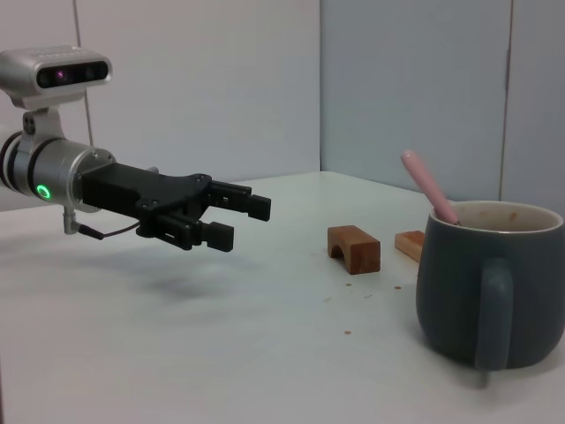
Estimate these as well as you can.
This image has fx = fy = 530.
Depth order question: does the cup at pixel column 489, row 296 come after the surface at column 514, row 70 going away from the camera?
Nope.
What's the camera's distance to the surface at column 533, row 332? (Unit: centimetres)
About 31.3 centimetres.
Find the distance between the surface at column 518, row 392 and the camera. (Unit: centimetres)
Roughly 30.5 centimetres from the viewpoint.
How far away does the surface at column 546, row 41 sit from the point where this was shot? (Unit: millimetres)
The depth is 601 millimetres.
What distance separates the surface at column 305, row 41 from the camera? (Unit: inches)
Close to 37.1 inches.
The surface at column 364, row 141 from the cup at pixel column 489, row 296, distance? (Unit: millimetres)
Approximately 641 millimetres.
